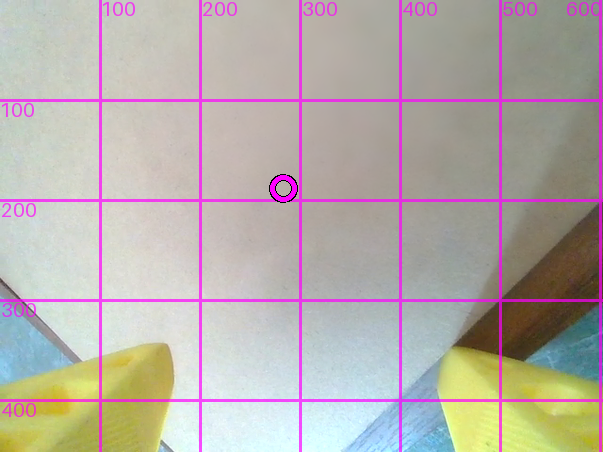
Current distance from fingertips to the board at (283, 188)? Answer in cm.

4.8

